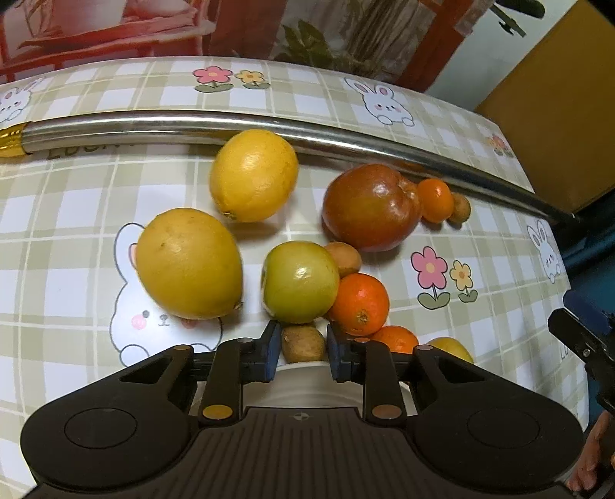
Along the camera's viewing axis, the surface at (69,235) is 15.0 centimeters out.
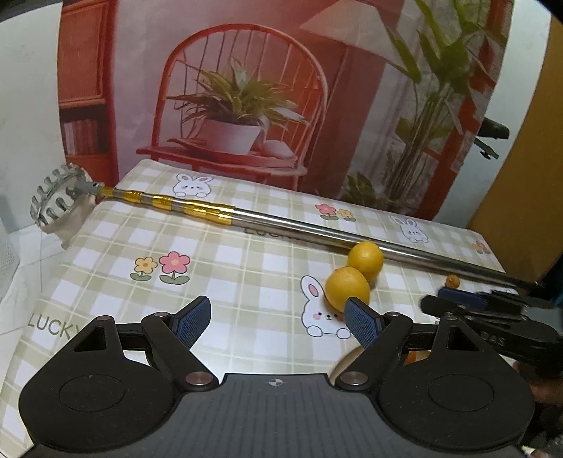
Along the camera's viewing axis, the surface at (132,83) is 49.0 centimeters out.
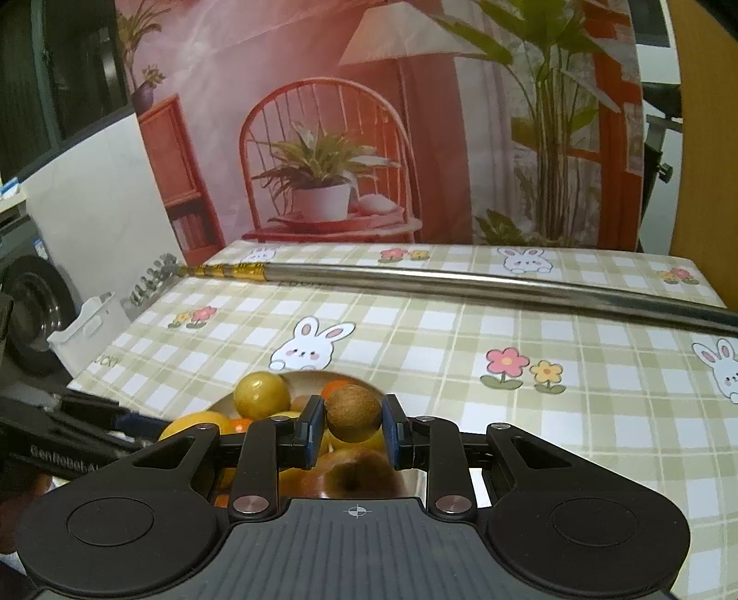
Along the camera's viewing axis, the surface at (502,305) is 37.0 centimeters out.
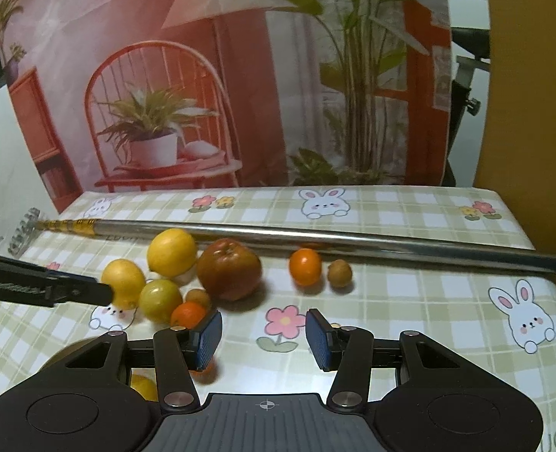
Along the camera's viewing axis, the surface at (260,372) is 22.6 centimeters out.
